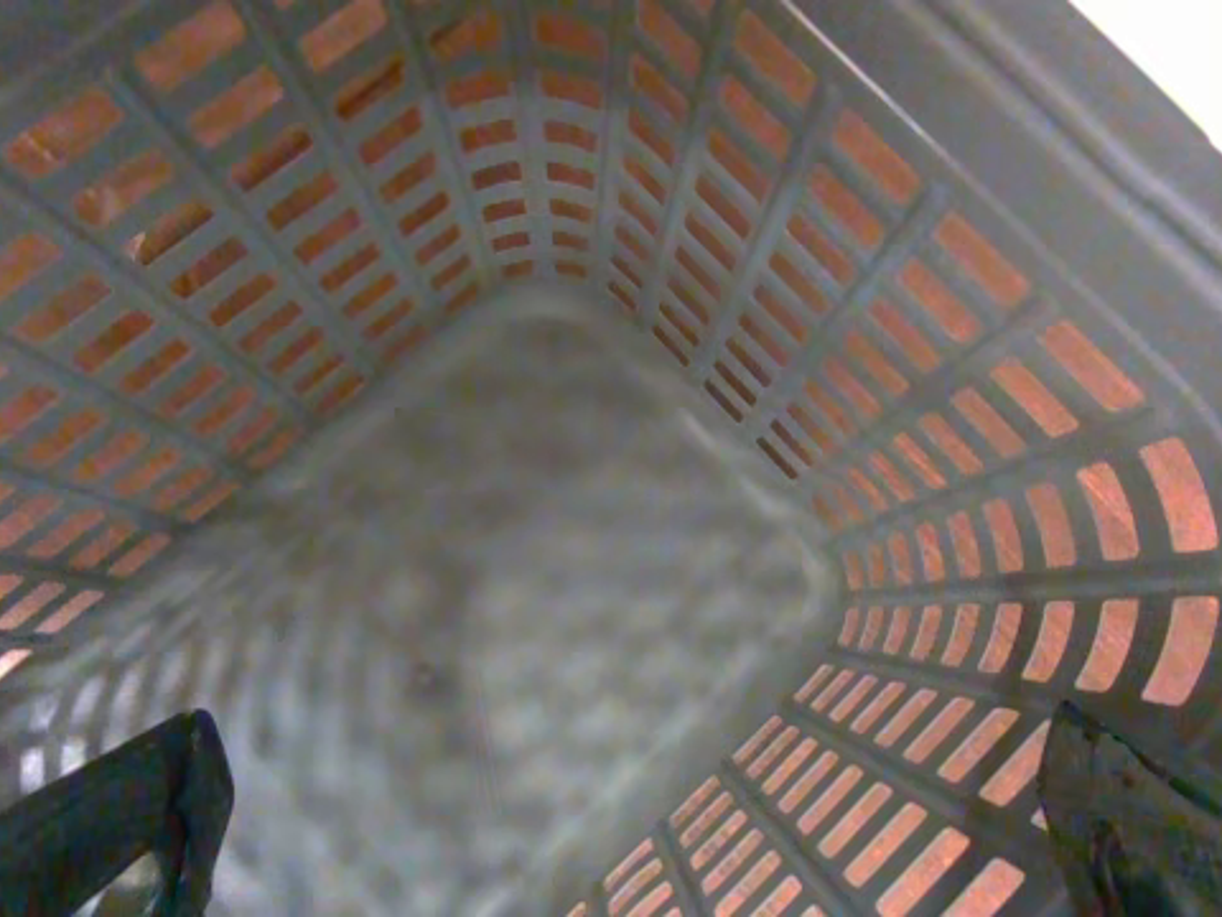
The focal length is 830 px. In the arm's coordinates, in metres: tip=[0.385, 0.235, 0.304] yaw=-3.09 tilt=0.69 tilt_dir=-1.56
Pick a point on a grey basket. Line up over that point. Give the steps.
Grey basket: at (920, 345)
Going straight down, the gripper lands at: (614, 680)
Offset right in the image ~ 0.083 m
Offset up in the image ~ 0.096 m
Image right, in the arm's axes = (cos(yaw), sin(yaw)) = (cos(-3.09), sin(-3.09)) = (-0.999, -0.052)
Image up, in the arm's axes = (-sin(yaw), cos(yaw)) = (0.052, -0.999)
Move = offset right * image right + offset up * image up = 0.083 * (-0.999, -0.052) + 0.096 * (0.052, -0.999) = (-0.078, -0.100) m
Target = tip + move = (0.385, 0.235) + (-0.078, -0.100) = (0.307, 0.135) m
Length of the move = sqrt((-0.078)**2 + (-0.100)**2) = 0.127 m
Lined up already (within 0.02 m)? 0.127 >= 0.02, so no
